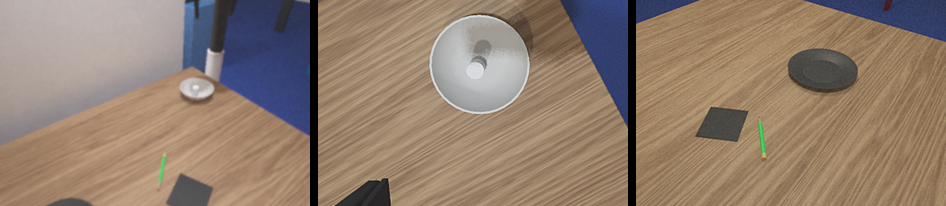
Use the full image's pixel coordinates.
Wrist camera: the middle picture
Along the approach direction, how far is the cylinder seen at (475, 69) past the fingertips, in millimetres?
280 mm
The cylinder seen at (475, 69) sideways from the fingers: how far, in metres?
Left: 0.043 m
